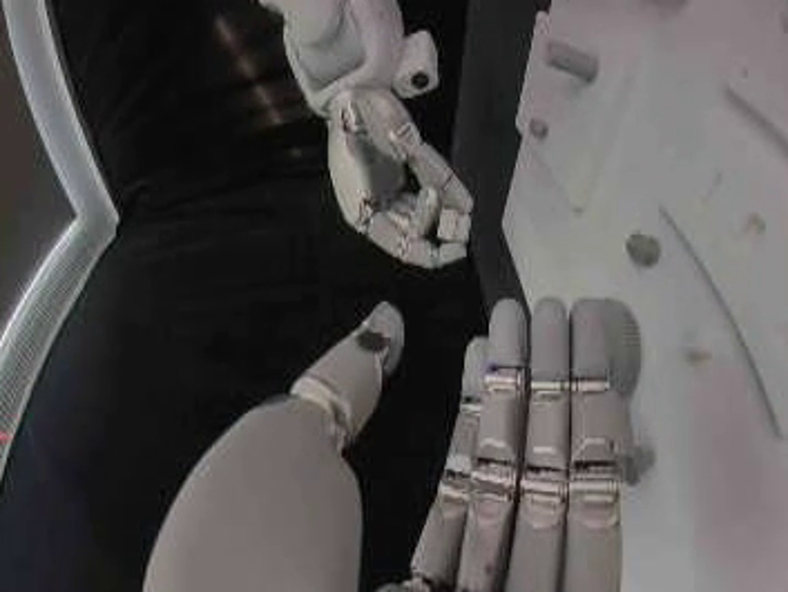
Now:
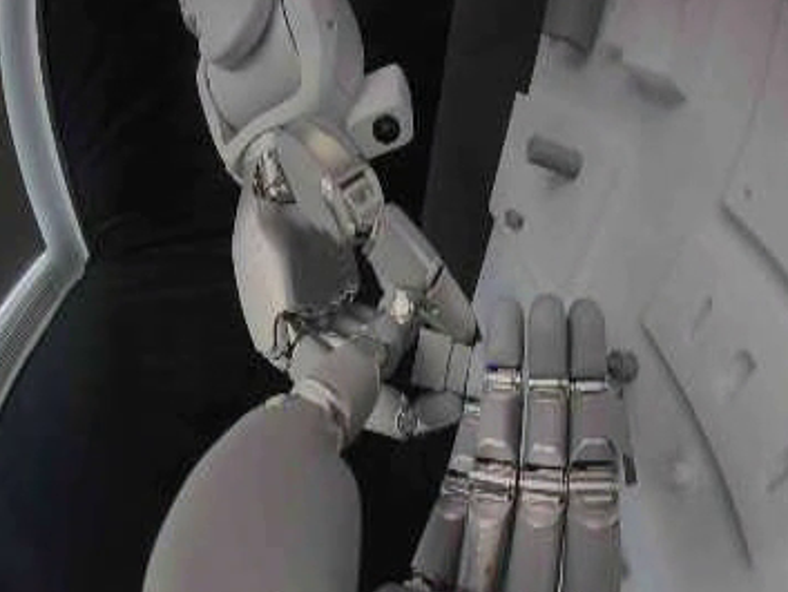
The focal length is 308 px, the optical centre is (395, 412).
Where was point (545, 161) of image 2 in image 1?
[566, 68]
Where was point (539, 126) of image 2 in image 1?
[559, 38]
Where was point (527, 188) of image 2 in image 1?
[551, 97]
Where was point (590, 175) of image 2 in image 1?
[606, 76]
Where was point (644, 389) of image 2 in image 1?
[663, 267]
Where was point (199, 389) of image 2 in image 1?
[236, 331]
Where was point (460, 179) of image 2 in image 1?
[489, 104]
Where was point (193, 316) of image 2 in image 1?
[226, 263]
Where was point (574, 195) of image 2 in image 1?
[593, 97]
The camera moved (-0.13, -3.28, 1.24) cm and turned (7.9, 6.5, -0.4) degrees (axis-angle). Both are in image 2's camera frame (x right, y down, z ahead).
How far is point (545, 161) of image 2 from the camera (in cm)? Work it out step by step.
In image 1: (566, 68)
Lens distortion: too large to triangulate
Depth ≈ 14.7 cm
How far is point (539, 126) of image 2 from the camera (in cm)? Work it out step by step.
In image 1: (559, 38)
Lens distortion: too large to triangulate
Depth ≈ 18.1 cm
